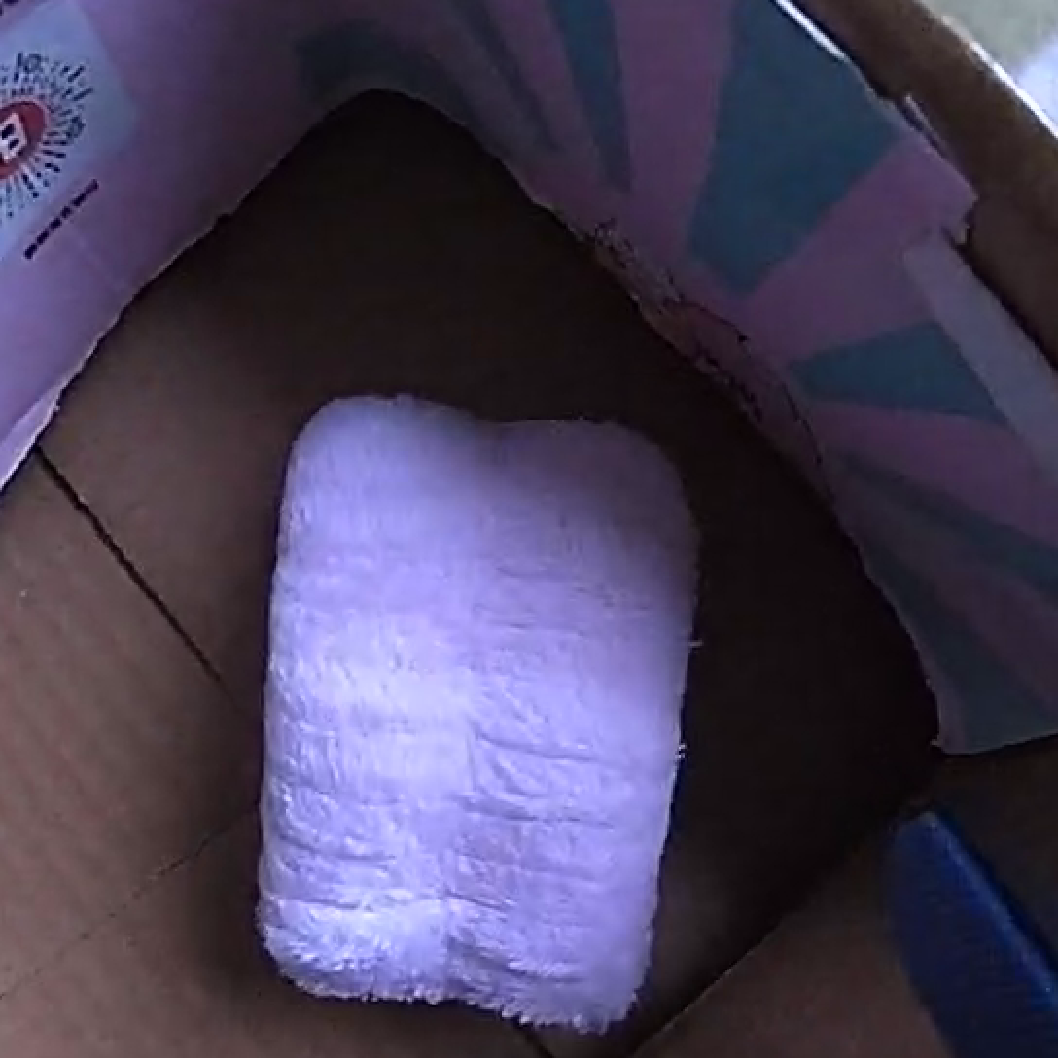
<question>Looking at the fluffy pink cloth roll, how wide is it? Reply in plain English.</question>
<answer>0.049 meters or so.</answer>
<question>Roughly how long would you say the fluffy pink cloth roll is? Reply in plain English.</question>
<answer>I'd put the fluffy pink cloth roll at 0.073 meters.</answer>
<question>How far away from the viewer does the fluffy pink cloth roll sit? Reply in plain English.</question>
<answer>The depth is 0.139 meters.</answer>
